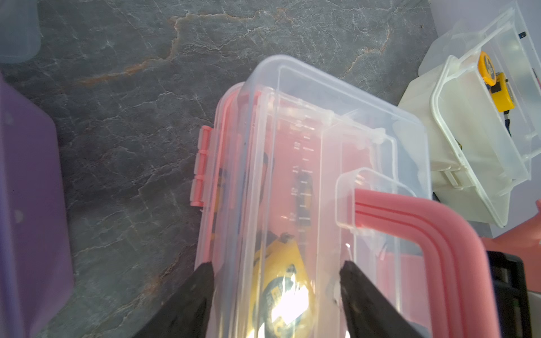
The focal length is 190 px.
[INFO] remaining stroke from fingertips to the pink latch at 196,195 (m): 0.078
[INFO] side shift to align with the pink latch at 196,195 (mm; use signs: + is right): -68
